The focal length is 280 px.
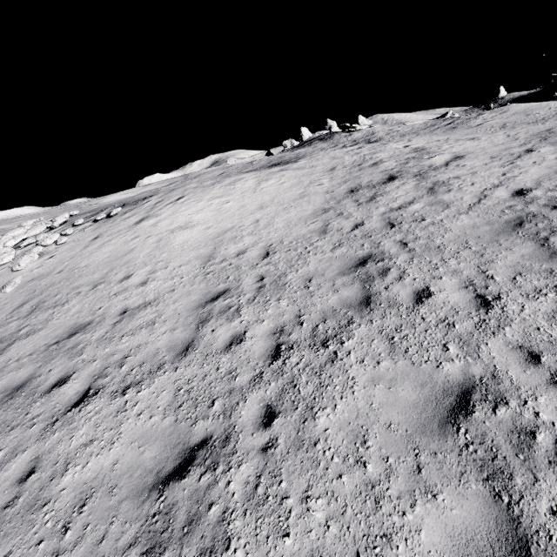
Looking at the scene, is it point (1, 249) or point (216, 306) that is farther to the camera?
point (1, 249)

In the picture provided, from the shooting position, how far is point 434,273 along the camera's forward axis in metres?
6.41

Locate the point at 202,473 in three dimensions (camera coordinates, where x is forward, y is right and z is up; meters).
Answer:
(3.98, -1.09, -2.78)

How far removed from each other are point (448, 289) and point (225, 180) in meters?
13.9

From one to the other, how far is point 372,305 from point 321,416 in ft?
8.78

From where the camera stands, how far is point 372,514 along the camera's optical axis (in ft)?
10.3

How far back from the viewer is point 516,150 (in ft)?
42.0

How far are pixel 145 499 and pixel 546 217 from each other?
10.6 metres

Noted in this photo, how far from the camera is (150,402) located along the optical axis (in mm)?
5246

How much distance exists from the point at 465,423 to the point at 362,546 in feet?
6.44

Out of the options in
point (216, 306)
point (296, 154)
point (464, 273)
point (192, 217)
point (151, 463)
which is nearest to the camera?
point (151, 463)

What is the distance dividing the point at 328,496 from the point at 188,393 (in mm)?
2981

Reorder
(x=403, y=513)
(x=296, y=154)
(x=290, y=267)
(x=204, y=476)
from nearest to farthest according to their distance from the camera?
1. (x=403, y=513)
2. (x=204, y=476)
3. (x=290, y=267)
4. (x=296, y=154)

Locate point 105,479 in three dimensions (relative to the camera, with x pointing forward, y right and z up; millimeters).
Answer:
(4254, -2639, -3064)

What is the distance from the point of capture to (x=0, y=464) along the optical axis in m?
4.92

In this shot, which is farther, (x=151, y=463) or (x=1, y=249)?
(x=1, y=249)

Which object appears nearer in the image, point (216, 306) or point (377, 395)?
point (377, 395)

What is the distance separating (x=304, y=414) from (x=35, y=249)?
16.0 meters

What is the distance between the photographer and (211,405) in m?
4.90

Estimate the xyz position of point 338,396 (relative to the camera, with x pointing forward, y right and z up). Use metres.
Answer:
(4.44, 0.95, -1.88)

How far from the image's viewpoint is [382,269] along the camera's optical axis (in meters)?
7.01

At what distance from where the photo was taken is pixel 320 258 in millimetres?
8133

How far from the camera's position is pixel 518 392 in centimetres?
384
